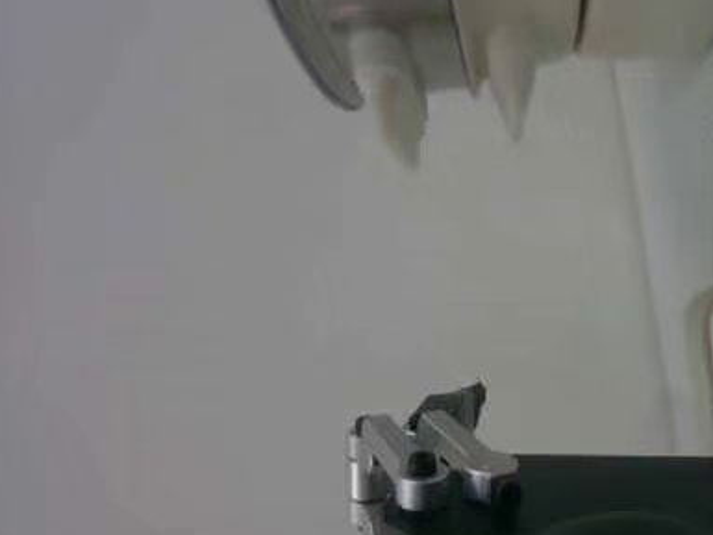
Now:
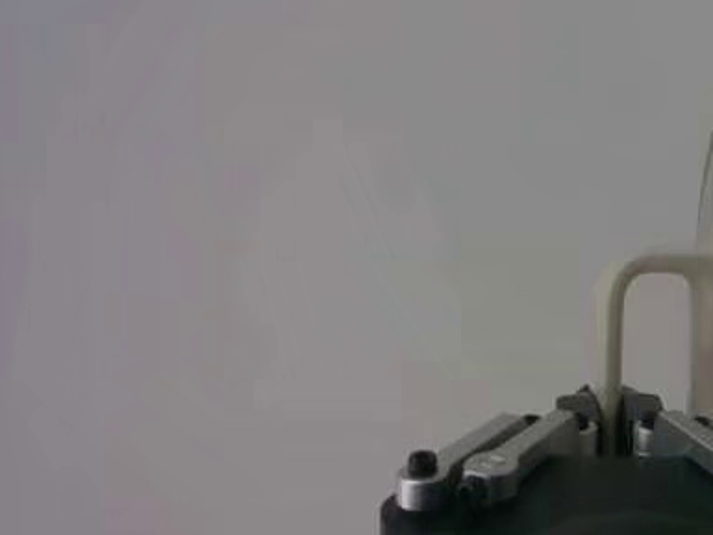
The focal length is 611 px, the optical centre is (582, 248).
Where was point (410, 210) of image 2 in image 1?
[142, 188]
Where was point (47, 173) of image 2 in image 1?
out of view
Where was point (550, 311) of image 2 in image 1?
[279, 257]
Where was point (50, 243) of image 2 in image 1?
out of view
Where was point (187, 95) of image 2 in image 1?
out of view
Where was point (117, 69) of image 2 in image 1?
out of view
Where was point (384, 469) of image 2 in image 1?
[144, 430]
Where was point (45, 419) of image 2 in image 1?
out of view
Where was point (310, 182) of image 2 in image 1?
[46, 176]
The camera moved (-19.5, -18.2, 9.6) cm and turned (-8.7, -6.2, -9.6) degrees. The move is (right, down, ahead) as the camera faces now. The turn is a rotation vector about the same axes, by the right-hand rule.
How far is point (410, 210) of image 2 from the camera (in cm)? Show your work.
In image 1: (142, 188)
Lens distortion: small
Without the rotation = (142, 188) rotated by (8.7, 6.2, 9.6) degrees = (245, 34)
Shift in y = 34 - 210 = -176 px
Pixels from centre = 34 - 248 = -214 px
Depth = (focal length × move down - pixels from centre × move ahead) / shift = (611 × (-18.2) - (-214) × 9.6) / (-176) = (-11120.2 - (-2054.4)) / (-176) = -9065.8 / (-176) = 51.5 cm
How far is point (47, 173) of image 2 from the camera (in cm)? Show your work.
In image 1: out of view, so can't triangulate
Depth by eye ≈ 50.5 cm
